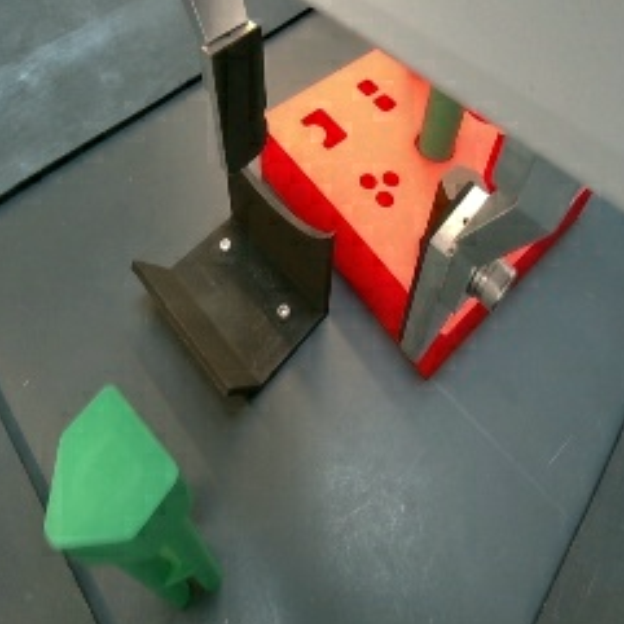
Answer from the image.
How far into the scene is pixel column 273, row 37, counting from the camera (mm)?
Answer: The distance between the lens and pixel column 273, row 37 is 530 millimetres.
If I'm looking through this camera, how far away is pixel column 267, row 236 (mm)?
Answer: The range from the camera to pixel column 267, row 236 is 344 millimetres.
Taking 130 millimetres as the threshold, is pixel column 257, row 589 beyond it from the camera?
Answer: yes
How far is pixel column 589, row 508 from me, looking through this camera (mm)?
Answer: The camera sees pixel column 589, row 508 at a depth of 272 millimetres.
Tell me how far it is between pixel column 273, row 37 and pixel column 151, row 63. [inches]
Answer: The distance from pixel column 273, row 37 to pixel column 151, row 63 is 6.5 inches.
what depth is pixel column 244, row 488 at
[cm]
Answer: The range from the camera to pixel column 244, row 488 is 27.9 centimetres.
